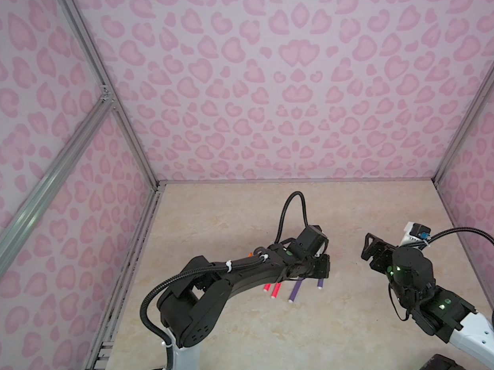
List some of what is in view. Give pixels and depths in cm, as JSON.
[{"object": "aluminium frame strut", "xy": [105, 100], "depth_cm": 91.5}]
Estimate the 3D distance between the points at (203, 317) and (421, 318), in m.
0.396
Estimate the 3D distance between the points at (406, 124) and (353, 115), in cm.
20.2
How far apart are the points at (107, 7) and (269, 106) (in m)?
0.514
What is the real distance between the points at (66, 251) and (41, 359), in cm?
25.8
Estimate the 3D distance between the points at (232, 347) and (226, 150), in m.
0.695
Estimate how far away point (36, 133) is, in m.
0.691
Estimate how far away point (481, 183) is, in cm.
101.4
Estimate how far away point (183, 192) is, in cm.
120.6
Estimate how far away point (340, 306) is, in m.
0.898
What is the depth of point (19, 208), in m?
0.638
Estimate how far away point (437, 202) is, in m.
1.167
